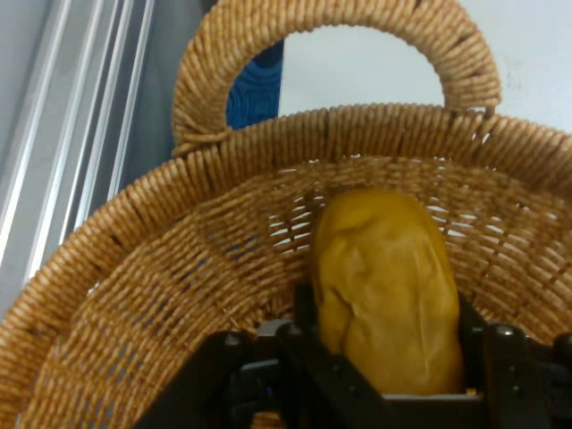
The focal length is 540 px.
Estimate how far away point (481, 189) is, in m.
0.19
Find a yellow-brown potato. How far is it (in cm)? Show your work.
Pixel: (385, 286)
Edge pixels: (314, 298), (457, 287)
Apparent size = √((457 − 314)² + (298 − 287)²) = 143 px
Real size ≈ 4.1 cm
Depth = focal length × real size / apparent size = 540 × 4.1 / 143 = 15.5 cm
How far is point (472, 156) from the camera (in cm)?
18.3
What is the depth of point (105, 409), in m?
0.21
